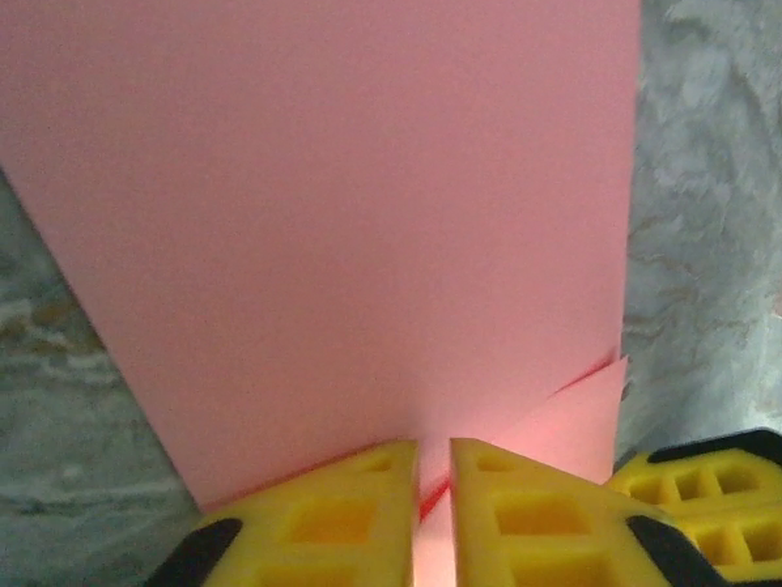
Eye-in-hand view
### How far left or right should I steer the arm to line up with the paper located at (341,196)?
Left by 1.3 centimeters

